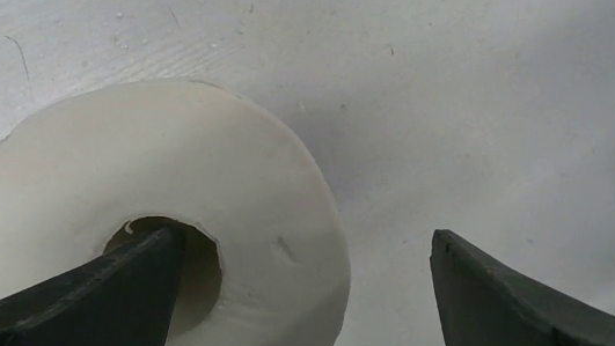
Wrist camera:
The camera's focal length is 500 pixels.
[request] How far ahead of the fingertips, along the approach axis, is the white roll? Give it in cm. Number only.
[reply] 1.2
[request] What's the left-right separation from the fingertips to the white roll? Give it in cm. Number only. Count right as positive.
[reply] -3.9
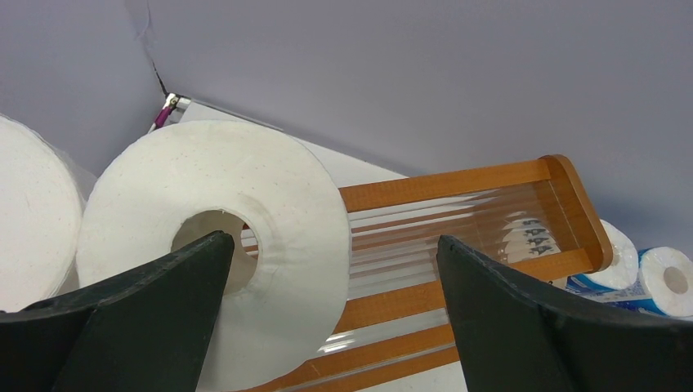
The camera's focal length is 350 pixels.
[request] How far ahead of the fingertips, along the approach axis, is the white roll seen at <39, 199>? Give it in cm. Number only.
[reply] 0.6
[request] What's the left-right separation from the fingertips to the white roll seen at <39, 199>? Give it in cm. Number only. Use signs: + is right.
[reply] -11.8
